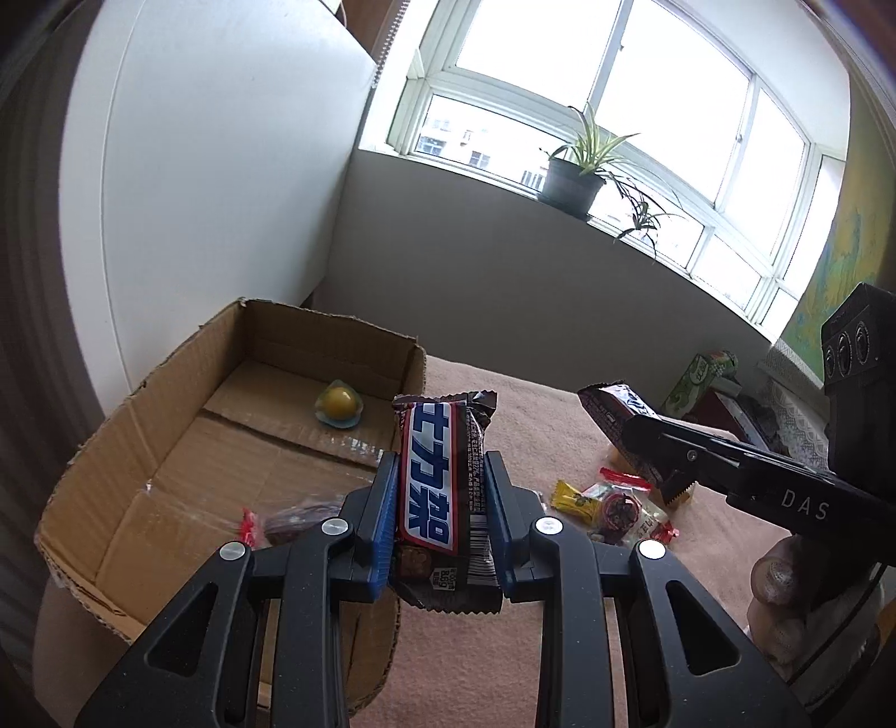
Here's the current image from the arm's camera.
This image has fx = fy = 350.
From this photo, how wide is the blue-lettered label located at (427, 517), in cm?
1.7 cm
